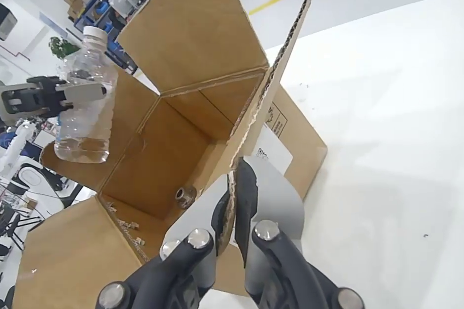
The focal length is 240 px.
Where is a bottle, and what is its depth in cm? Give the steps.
Location: (83, 135)
Endpoints: (79, 161), (94, 27)
Size in the image = sqrt((94 - 79)**2 + (161 - 27)**2) = 135 px
True size ~ 18.3 cm
Distance = focal length * true size / size in the image = 240 * 18.3 / 135 = 32.5 cm
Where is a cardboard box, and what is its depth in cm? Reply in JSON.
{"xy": [223, 106], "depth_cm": 36.2}
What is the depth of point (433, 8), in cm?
33.4
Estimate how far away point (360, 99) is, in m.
0.349
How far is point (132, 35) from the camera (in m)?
0.350
